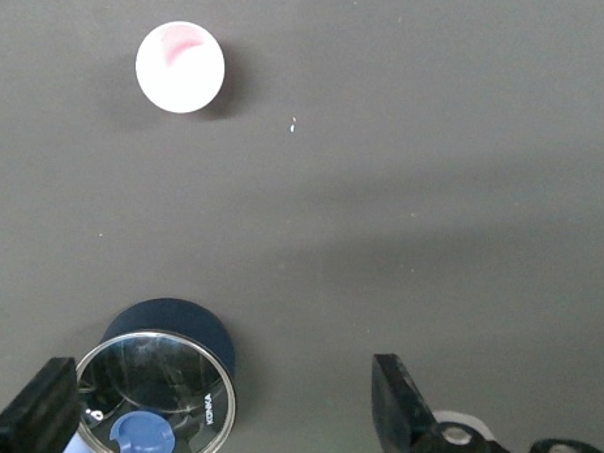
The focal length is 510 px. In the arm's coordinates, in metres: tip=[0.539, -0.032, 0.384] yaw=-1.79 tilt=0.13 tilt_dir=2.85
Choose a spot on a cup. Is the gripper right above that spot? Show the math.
Cup: pixel (179, 68)
Where the gripper would land: (252, 177)
Error right in the picture ≈ -0.065 m
Error up in the picture ≈ 0.113 m
Picture right, in the arm's axes = (cos(yaw), sin(yaw)) = (cos(-1.79), sin(-1.79)) = (-0.217, -0.976)
Picture up, in the arm's axes = (-sin(yaw), cos(yaw)) = (0.976, -0.217)
Move = error right × picture right + error up × picture up = -0.065 × (-0.217, -0.976) + 0.113 × (0.976, -0.217) = (0.124, 0.039) m
Target = tip + move = (0.539, -0.032) + (0.124, 0.039) = (0.663, 0.007) m
Length of the move = √(0.124² + 0.039²) = 0.130 m
Lined up (within 0.02 m)? 0.130 ≥ 0.02, so no
